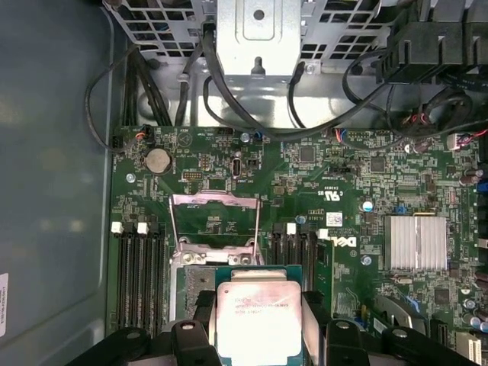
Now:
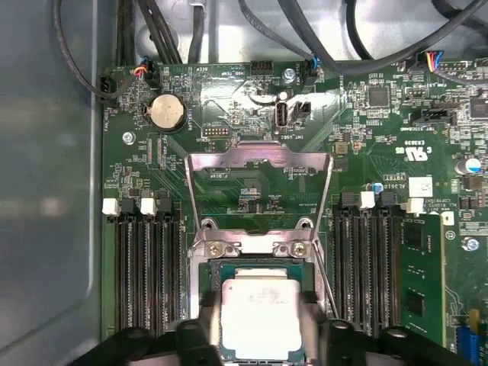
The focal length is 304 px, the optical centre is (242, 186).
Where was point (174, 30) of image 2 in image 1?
[166, 97]
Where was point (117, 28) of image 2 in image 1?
[125, 95]
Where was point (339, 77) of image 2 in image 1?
[280, 141]
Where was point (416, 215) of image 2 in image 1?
[322, 240]
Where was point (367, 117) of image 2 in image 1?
[298, 168]
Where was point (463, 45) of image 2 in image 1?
[373, 117]
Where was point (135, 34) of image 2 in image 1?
[137, 99]
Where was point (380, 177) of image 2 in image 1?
[306, 211]
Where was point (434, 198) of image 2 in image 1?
[343, 227]
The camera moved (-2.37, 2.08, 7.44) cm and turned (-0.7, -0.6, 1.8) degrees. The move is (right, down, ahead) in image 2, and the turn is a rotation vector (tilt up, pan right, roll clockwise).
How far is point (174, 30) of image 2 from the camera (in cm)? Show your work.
Same point in image 1: (166, 97)
Lens distortion: small
Corrected for the turn = (166, 97) rotated by (0.7, 0.6, -1.8) degrees = (166, 96)
Disparity in y = 96 - 30 = 66 px
Pixels from centre = 96 - 186 = -90 px
Depth = (focal length * move down - pixels from centre * move ahead) / disparity = (304 * 2.08 - (-90) * 7.44) / 66 = (632.32 - (-669.6)) / 66 = 1301.92 / 66 = 19.7 cm
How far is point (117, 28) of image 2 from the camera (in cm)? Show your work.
Same point in image 1: (125, 95)
Lens distortion: small
Corrected for the turn = (125, 95) rotated by (0.7, 0.6, -1.8) degrees = (125, 95)
Disparity in y = 95 - 28 = 67 px
Pixels from centre = 95 - 186 = -91 px
Depth = (focal length * move down - pixels from centre * move ahead) / disparity = (304 * 2.08 - (-91) * 7.44) / 67 = (632.32 - (-677.04)) / 67 = 1309.36 / 67 = 19.5 cm
